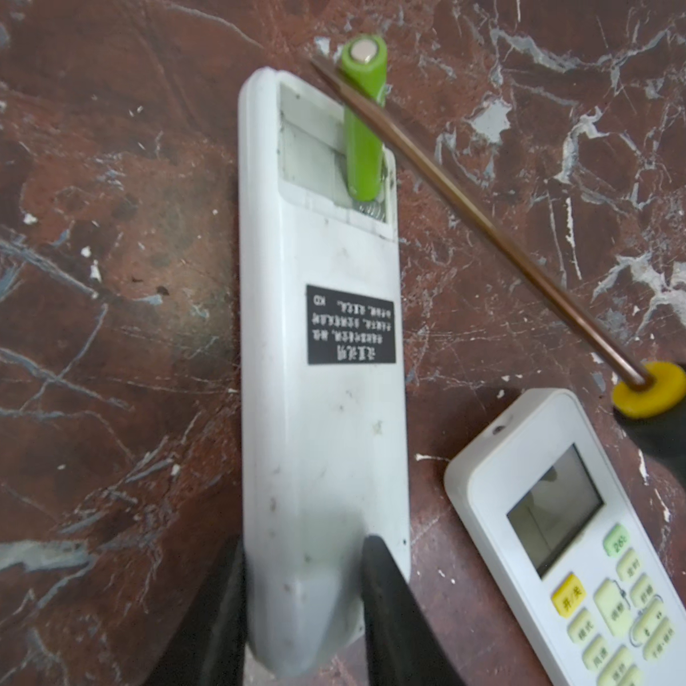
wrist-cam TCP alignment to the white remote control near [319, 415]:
0 centimeters to the right, then 3 centimeters up.
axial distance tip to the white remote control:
1 centimeter.
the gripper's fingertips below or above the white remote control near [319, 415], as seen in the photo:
Below.
